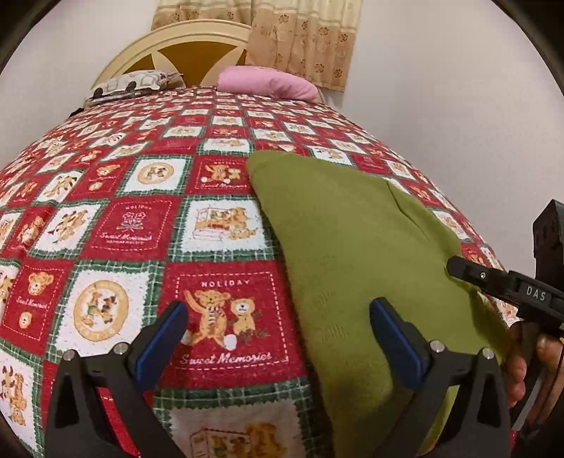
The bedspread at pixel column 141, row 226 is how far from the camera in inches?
7.0 in
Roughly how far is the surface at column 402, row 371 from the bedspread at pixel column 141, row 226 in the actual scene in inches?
8.8 in
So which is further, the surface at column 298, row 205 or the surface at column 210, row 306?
The surface at column 298, row 205
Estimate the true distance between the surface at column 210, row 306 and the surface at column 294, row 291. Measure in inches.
2.3 in
